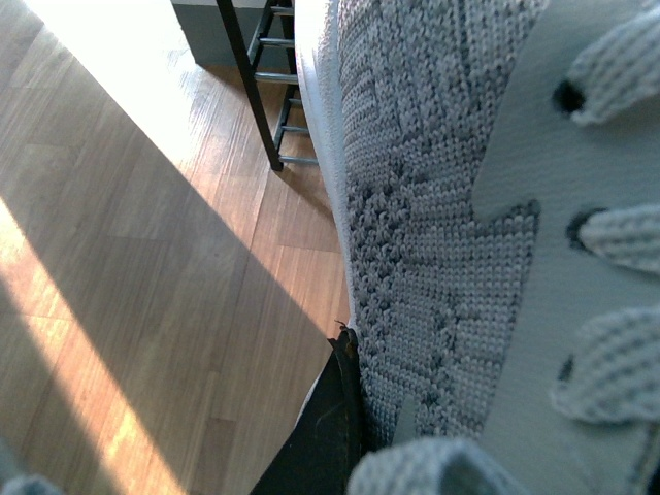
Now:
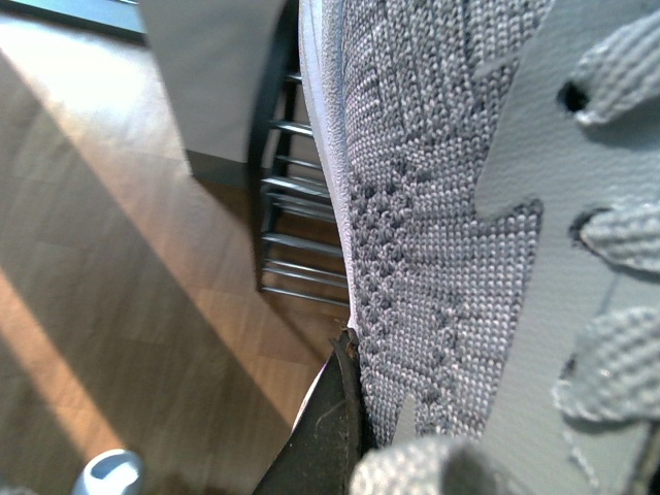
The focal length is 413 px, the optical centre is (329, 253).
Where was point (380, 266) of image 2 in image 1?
moved
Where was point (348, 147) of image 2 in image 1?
moved
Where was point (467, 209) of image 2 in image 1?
moved
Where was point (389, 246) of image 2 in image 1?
moved
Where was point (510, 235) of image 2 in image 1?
moved
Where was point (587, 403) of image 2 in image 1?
moved
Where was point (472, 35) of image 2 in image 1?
moved
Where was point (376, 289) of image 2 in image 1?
moved
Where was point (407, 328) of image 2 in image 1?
moved
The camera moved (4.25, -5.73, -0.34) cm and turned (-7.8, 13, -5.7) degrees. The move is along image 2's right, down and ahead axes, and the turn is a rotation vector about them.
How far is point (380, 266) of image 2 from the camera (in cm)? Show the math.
In image 1: it moved, so can't triangulate
Estimated depth ≈ 7.6 cm
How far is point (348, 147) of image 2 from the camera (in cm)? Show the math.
In image 1: it moved, so can't triangulate
Estimated depth ≈ 8.4 cm
